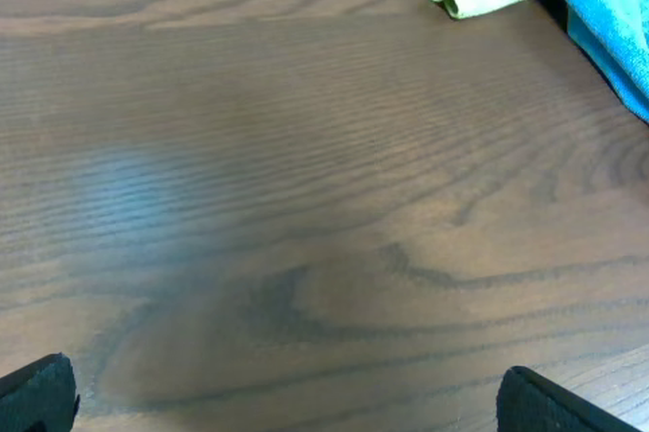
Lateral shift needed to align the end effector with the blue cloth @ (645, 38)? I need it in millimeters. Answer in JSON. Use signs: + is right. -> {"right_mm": 273}
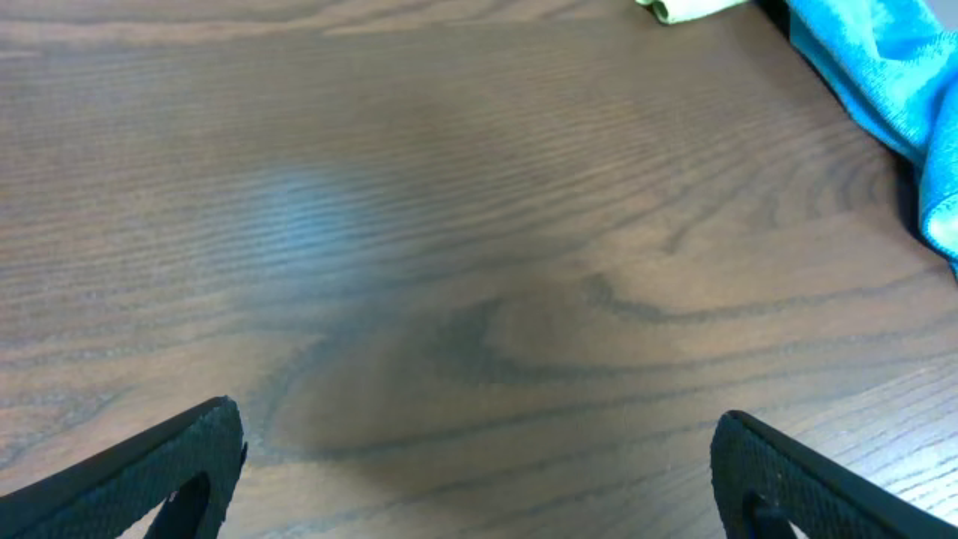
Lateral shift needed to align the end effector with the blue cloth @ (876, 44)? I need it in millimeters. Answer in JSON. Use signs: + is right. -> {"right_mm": 272}
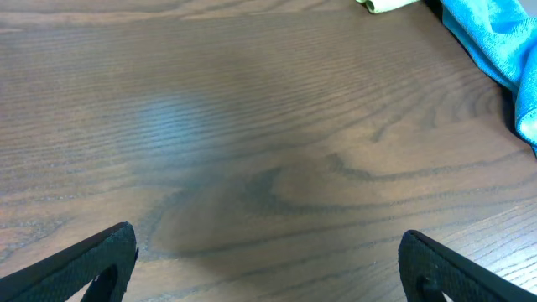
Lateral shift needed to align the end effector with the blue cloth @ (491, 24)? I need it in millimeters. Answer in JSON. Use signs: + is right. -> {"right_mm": 273}
